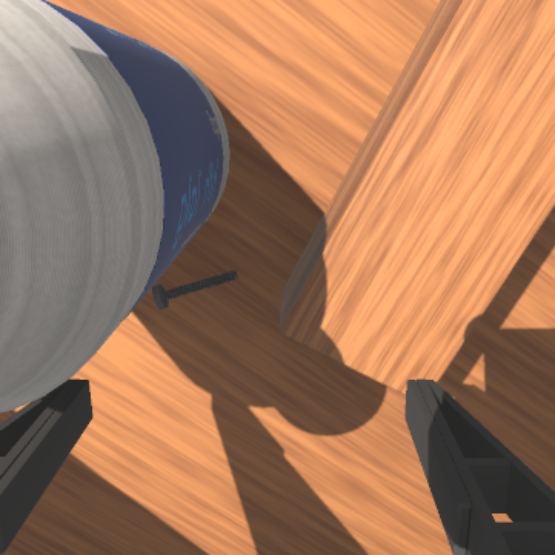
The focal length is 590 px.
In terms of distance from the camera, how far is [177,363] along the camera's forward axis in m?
0.183

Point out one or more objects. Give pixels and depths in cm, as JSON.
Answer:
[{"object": "bolt", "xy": [166, 295], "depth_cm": 17.2}, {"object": "bottle", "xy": [6, 186], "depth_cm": 5.7}, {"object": "block", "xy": [491, 119], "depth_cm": 12.5}]

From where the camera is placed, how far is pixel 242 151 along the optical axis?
0.541ft

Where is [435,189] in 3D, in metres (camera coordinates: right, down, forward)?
(0.035, -0.019, 0.130)

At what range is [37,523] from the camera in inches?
7.90

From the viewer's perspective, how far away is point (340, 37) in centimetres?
15.6

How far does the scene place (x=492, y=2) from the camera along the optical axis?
0.119 meters

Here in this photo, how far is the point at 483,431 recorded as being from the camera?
100 millimetres

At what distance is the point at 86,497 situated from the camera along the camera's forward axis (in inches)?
7.76

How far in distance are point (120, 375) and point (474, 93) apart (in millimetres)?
128

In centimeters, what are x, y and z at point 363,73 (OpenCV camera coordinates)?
(2.3, -5.4, 15.8)

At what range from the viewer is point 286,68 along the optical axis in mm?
158
